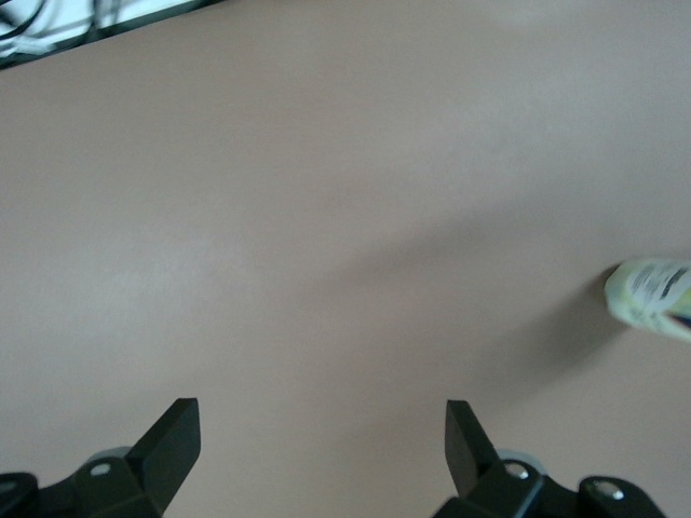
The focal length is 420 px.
Query: Find the depth of the point at (672, 256). Give it in centimetres. No need to be exact. Format: JSON
Result: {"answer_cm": 49}
Query: Find the depth of the point at (645, 391). Give it in centimetres. No need to be exact. Format: JSON
Result: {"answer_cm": 49}
Query: Find the depth of the point at (325, 339). Give it in centimetres. No need to be exact. Format: JSON
Result: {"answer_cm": 44}
Query: Find the depth of the point at (174, 447). Give it in centimetres. No need to be exact. Format: JSON
Result: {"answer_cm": 13}
Query: Find the depth of the point at (409, 434). Give it in centimetres. No need to be exact. Format: JSON
Result: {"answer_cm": 46}
